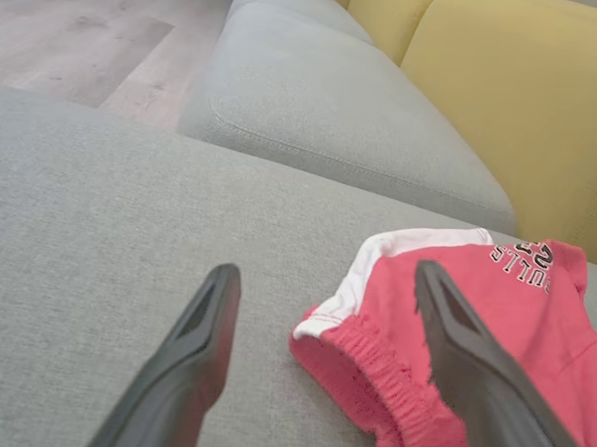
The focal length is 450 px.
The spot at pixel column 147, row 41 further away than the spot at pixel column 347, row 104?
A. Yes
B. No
A
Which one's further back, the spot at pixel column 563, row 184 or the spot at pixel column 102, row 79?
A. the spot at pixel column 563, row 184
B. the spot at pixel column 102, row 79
B
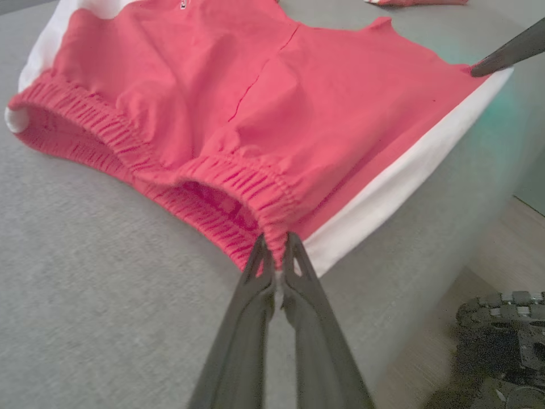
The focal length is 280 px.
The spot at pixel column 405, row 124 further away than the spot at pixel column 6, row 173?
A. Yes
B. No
A
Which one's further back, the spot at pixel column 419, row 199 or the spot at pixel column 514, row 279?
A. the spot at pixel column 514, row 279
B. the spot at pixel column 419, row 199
A
